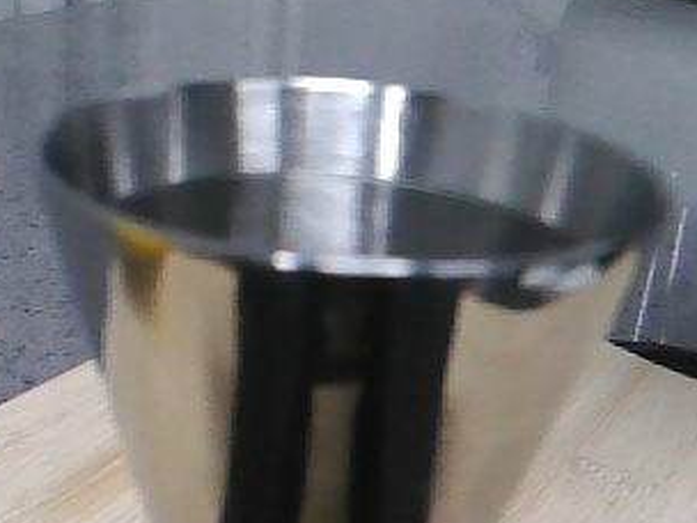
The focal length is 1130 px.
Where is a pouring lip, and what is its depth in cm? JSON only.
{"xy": [562, 258], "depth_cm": 6.5}
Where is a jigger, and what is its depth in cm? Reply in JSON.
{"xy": [349, 285], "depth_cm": 6.1}
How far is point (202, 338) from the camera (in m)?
0.066
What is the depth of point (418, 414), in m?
0.067
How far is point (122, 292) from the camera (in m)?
0.068
